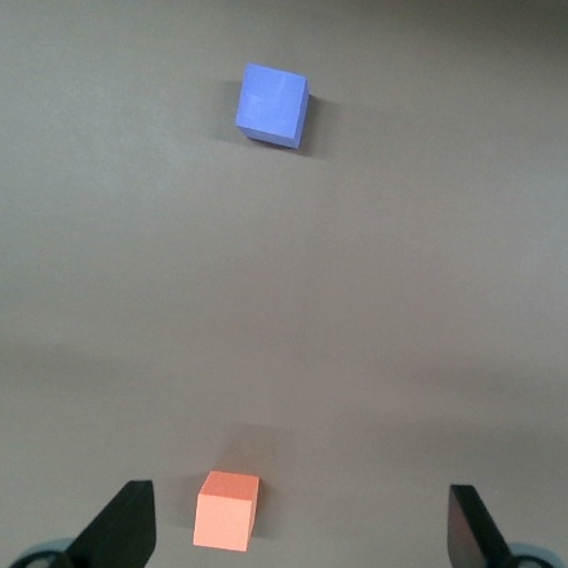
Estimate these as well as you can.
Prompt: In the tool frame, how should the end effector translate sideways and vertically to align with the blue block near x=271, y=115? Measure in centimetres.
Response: left 5.2 centimetres, up 21.3 centimetres

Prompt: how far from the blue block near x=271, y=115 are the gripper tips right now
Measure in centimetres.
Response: 41.6 centimetres

